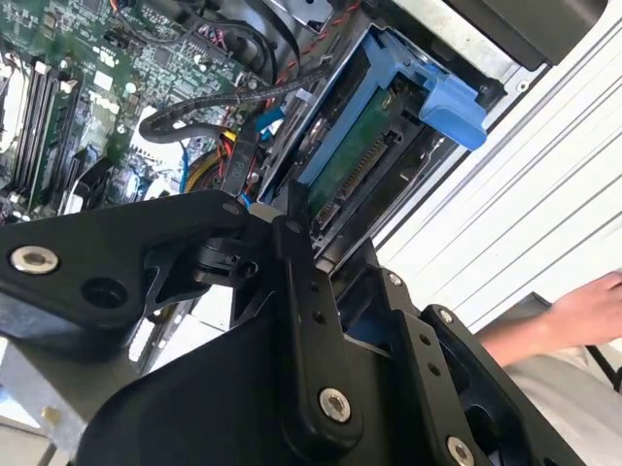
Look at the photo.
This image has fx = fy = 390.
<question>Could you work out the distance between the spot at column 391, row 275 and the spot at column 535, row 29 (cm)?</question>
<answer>11.9 cm</answer>
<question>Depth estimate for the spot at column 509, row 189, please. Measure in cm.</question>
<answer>37.7 cm</answer>
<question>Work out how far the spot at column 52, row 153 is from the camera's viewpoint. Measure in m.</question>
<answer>0.346 m</answer>
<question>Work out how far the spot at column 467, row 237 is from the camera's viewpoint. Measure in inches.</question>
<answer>16.2 in</answer>
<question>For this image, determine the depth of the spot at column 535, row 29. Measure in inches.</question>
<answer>6.1 in</answer>
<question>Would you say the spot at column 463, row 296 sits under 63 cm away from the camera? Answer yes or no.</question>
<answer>yes</answer>
